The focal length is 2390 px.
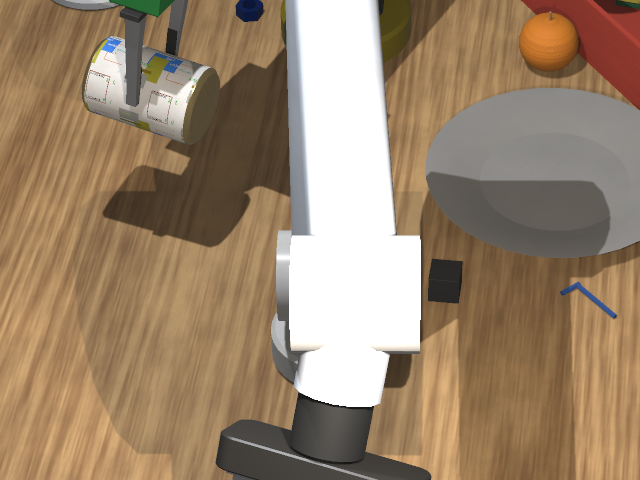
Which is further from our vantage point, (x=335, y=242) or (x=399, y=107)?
(x=399, y=107)

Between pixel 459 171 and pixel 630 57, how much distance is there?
0.715ft

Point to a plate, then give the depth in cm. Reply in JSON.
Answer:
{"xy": [541, 172], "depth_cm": 235.4}

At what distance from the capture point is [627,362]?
2.16 meters

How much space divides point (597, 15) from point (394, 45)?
21.3cm

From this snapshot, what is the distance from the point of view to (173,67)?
7.149ft

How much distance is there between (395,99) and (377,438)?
1.547ft

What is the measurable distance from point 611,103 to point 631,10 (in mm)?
177

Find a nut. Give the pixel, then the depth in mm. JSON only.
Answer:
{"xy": [249, 10], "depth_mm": 2543}

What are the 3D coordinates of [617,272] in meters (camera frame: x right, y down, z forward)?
(0.280, 0.031, 2.251)

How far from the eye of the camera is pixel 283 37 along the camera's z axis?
2.51 m

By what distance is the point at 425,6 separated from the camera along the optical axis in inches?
100.94

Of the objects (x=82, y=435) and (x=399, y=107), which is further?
(x=399, y=107)

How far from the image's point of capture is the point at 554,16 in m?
2.45

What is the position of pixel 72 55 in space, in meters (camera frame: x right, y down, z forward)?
(-0.261, -0.194, 2.515)

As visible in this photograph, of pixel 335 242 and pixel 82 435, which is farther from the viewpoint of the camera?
pixel 82 435

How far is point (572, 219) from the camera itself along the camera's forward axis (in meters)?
2.30

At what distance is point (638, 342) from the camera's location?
2.18m

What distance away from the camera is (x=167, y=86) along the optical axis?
2169 millimetres
